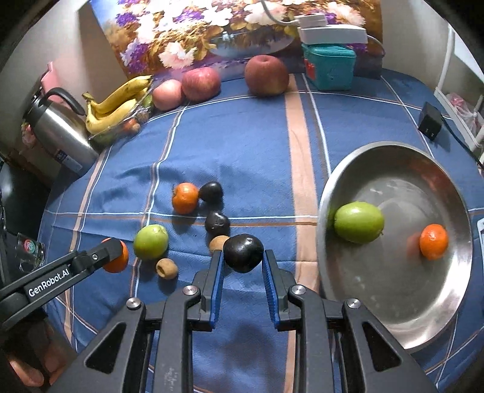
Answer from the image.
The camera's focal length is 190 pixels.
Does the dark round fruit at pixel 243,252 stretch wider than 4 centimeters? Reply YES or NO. NO
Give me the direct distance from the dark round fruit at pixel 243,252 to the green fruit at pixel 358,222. ~10.9 centimeters
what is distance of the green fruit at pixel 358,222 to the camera ~14.3 centimeters
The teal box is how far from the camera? ~21.3 centimeters
